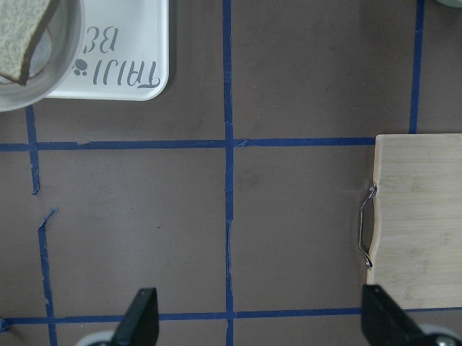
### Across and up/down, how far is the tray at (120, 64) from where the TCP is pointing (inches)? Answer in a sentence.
Adjust 5.8 in to the left and 6.6 in up.

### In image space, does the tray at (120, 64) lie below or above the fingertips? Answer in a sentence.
In the photo, the tray at (120, 64) is above the fingertips.

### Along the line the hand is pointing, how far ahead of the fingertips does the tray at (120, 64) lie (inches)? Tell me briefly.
10.2 in forward.

